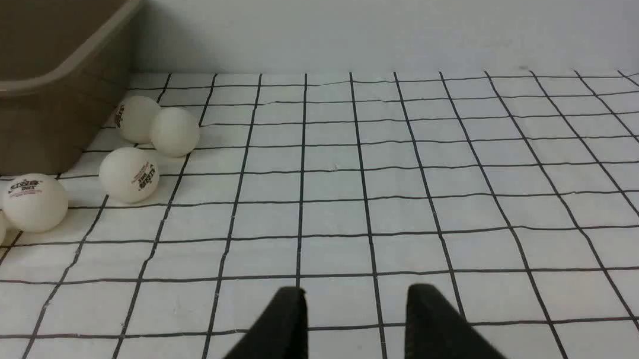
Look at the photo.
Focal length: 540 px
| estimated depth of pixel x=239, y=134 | 48.3 centimetres |
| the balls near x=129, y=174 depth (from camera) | 38.2 centimetres |
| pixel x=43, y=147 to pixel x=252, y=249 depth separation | 5.7 centimetres |
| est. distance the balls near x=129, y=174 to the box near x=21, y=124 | 8.8 centimetres |
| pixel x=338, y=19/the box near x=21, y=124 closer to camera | The box near x=21, y=124 |
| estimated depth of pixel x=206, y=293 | 32.5 centimetres |
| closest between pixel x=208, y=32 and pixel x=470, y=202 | Pixel x=470, y=202 |
